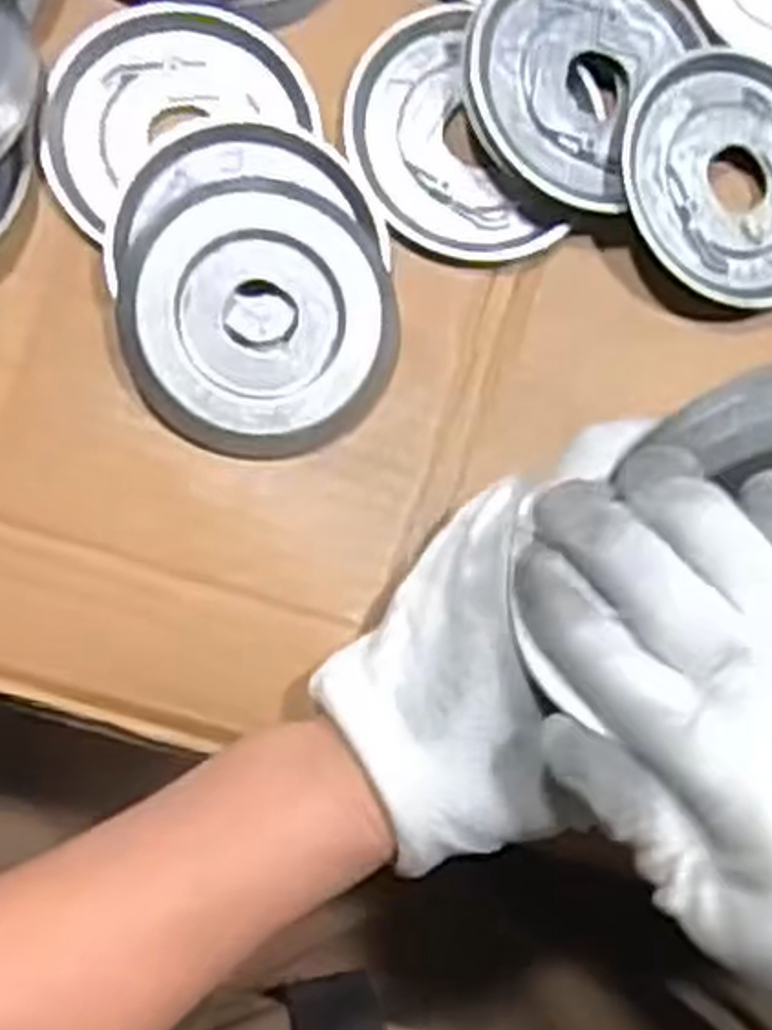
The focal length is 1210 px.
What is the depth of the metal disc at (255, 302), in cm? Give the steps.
Edge pixels: (114, 317), (398, 317)
Real size: about 8.9 cm
Size in the image = 398 - 114 = 284 px
Depth = focal length * real size / size in the image = 1210 * 8.9 / 284 = 37.9 cm
